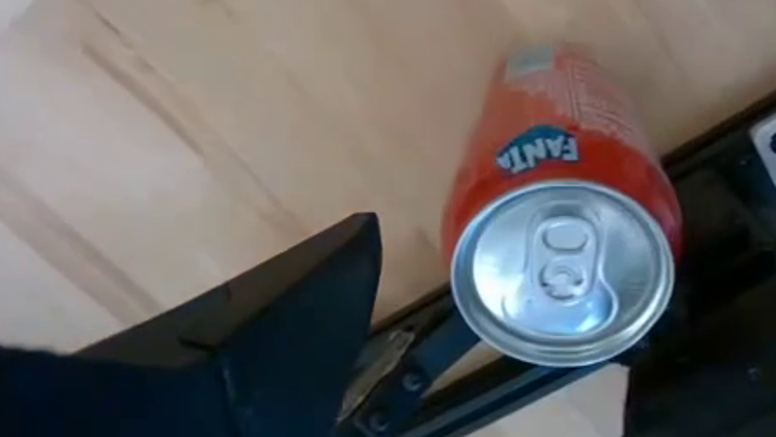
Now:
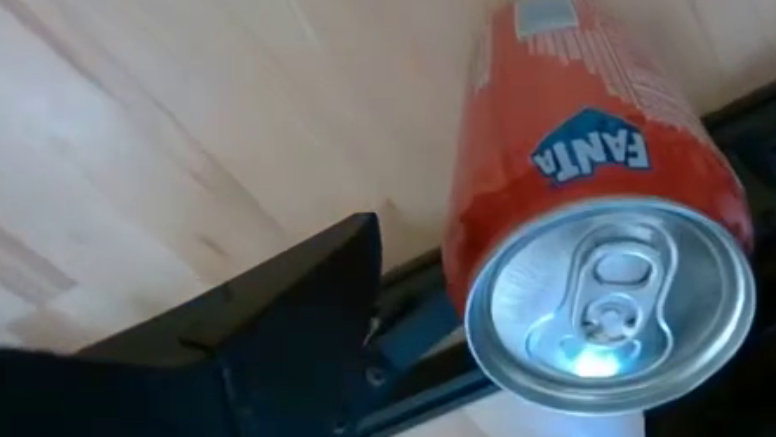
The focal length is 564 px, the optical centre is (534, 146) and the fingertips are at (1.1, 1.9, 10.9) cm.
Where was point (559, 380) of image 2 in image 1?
[531, 337]
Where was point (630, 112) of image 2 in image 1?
[570, 124]
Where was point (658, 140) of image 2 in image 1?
[588, 141]
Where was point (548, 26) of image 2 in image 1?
[530, 70]
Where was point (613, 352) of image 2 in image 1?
[570, 310]
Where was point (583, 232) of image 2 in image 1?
[532, 210]
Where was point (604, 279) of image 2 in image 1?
[553, 246]
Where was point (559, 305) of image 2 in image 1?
[522, 270]
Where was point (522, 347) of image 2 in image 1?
[500, 308]
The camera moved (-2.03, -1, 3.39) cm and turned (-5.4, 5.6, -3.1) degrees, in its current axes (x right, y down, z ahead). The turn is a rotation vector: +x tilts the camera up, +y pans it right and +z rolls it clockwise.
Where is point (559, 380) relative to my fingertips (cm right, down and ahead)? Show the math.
Match in image 1: (531, 337)
Lens distortion: small
Without the rotation = (531, 337) rotated by (5.4, -5.6, 3.1) degrees = (468, 278)
Shift in y = 278 - 380 = -102 px
Pixels from centre = 278 - 146 = 132 px
Depth = (focal length · move down - pixels from centre · move ahead) / shift = (564 · (-1) - 132 · 3.39) / (-102) = (-564 - 447.48) / (-102) = -1011.48 / (-102) = 9.9 cm
Right of the camera = (x - centre x) · depth / focal length = (559 - 534) · 9.9 / 564 = 0.4 cm
Down from the camera = (y - centre y) · depth / focal length = (380 - 146) · 9.9 / 564 = 4.1 cm
Offset = (right, down, depth) - fingertips = (0.4, 4.1, 9.9) - (1.1, 1.9, 10.9) = (-0.7, 2.2, -1.0) cm
Between the fingers? maybe
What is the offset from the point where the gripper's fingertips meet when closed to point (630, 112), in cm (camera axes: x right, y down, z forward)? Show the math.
Match in image 1: (570, 124)
Lens distortion: small
Without the rotation = (570, 124) rotated by (5.4, -5.6, 3.1) degrees = (517, 71)
Shift in x = 517 - 630 = -113 px
Pixels from centre = 517 - 534 = -17 px
Depth = (focal length · move right - pixels from centre · move ahead) / shift = (564 · (-2.03) - (-17) · 3.39) / (-113) = (-1144.92 - (-57.63)) / (-113) = -1087.29 / (-113) = 9.6 cm
Right of the camera = (x - centre x) · depth / focal length = (630 - 534) · 9.6 / 564 = 1.6 cm
Down from the camera = (y - centre y) · depth / focal length = (112 - 146) · 9.6 / 564 = -0.6 cm
Offset = (right, down, depth) - fingertips = (1.6, -0.6, 9.6) - (1.1, 1.9, 10.9) = (0.5, -2.5, -1.3) cm
Between the fingers? no
